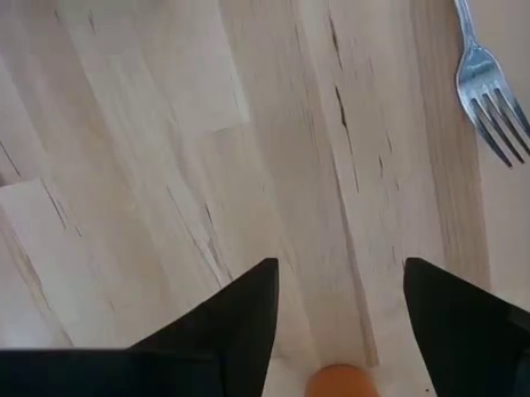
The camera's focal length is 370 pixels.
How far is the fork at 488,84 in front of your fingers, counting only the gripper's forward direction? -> 132 mm forward.
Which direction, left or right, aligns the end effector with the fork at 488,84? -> I'd say right.
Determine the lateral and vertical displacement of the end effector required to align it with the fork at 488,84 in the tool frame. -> It's 96 mm right and 48 mm up in the gripper's frame.
